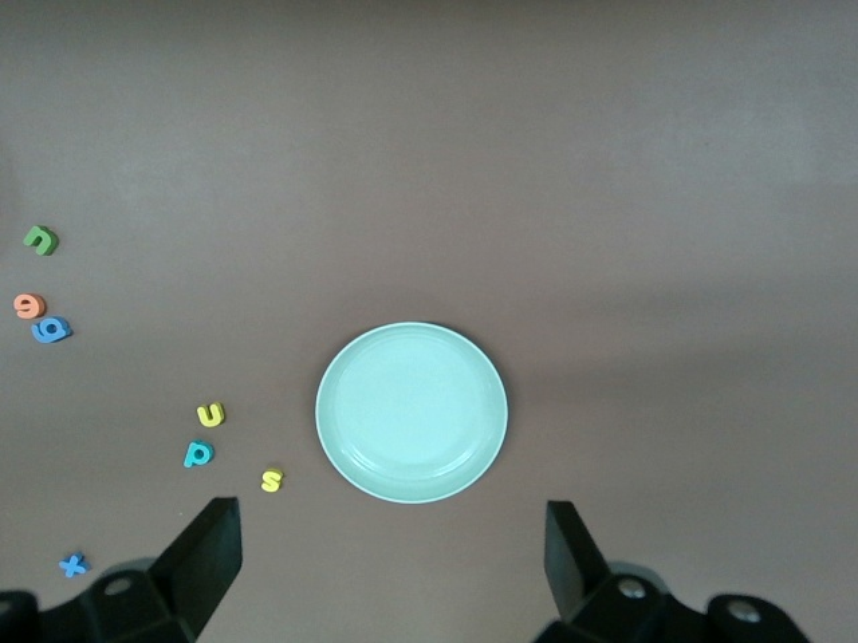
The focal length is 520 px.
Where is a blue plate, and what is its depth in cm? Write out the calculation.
Location: (412, 398)
Opposite edges: (317, 413), (507, 413)
Span in the image = 507 - 317 = 190 px
Actual span ~ 19.7 cm
Depth = focal length * actual span / span in the image = 520 * 19.7 / 190 = 53.9 cm
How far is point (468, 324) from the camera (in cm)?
54.0
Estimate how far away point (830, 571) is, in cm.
59.5
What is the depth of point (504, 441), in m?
0.57
